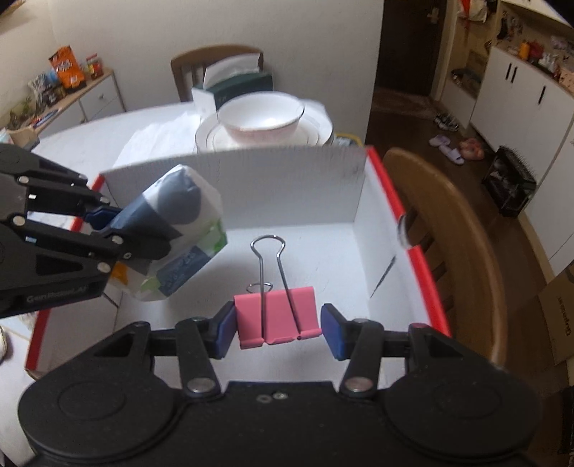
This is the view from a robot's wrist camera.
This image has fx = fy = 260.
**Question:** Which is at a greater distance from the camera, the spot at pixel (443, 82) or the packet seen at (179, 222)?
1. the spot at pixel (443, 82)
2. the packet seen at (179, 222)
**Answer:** 1

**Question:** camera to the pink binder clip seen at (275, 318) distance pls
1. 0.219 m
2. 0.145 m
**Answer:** 2

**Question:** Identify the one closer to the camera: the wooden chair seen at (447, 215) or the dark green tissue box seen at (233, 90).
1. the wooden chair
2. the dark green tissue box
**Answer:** 1

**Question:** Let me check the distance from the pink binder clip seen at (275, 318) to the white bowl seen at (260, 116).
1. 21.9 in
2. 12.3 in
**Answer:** 2

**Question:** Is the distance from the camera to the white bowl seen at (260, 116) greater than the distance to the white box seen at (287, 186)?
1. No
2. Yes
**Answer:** 2

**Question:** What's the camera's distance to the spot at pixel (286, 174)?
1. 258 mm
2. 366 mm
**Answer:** 1

